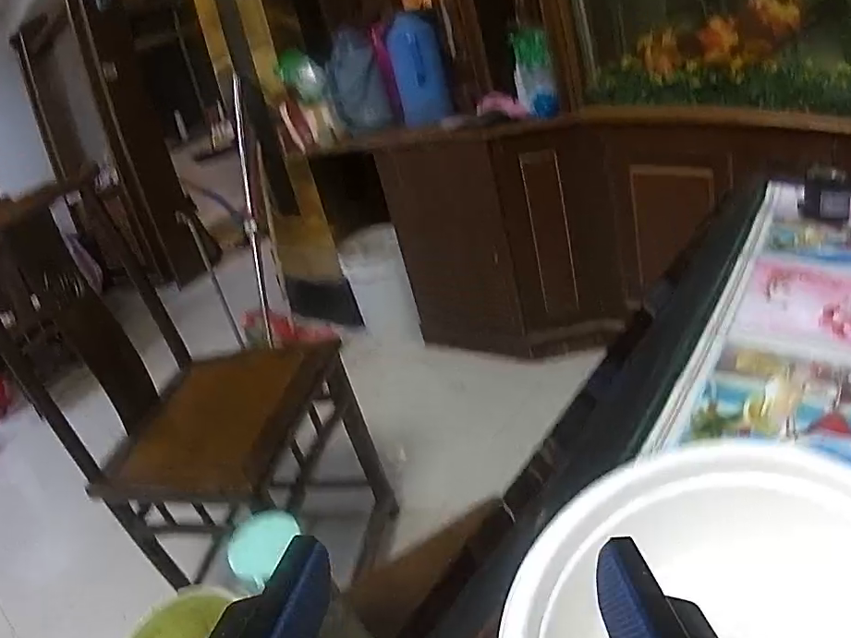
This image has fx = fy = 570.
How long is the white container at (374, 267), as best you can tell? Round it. 17 in
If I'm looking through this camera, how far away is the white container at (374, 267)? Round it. 73 in
